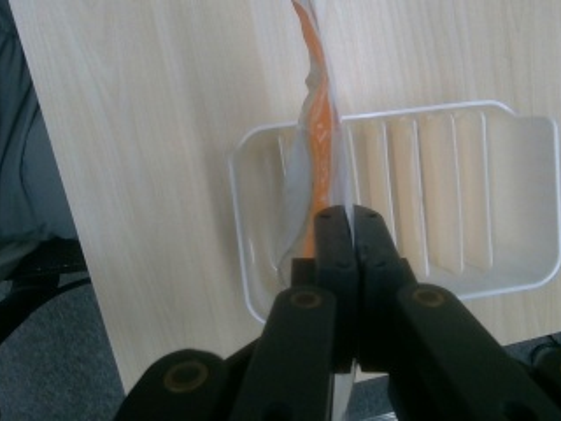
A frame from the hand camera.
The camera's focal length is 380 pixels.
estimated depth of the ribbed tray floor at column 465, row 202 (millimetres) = 316
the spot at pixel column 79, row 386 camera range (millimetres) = 1041
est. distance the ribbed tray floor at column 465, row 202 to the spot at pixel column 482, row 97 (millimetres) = 104
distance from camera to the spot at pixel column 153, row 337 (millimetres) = 361
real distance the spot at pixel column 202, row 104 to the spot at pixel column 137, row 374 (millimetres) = 255
